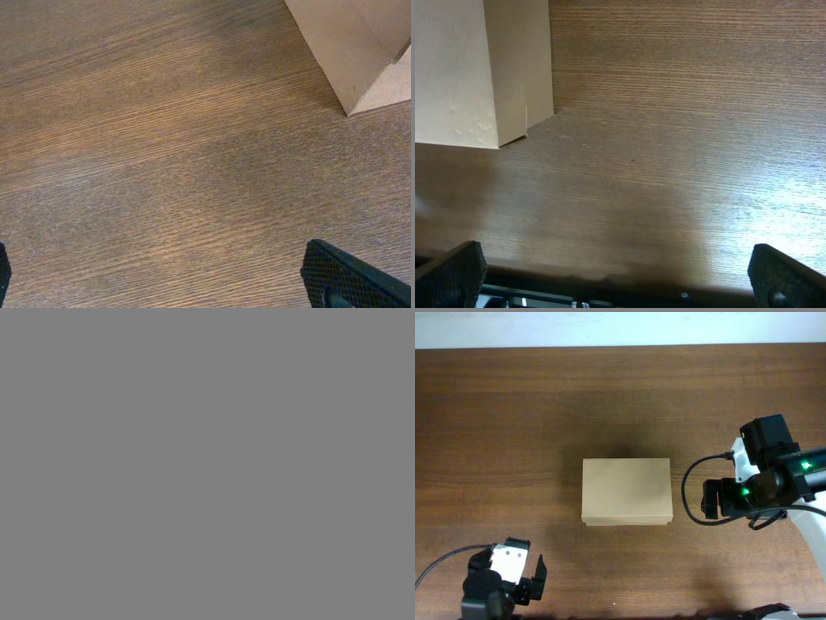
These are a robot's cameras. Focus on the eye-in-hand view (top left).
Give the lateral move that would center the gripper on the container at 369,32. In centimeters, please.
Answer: 11.5 cm right, roughly.
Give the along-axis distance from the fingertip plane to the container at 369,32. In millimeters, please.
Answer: Estimated 105 mm.
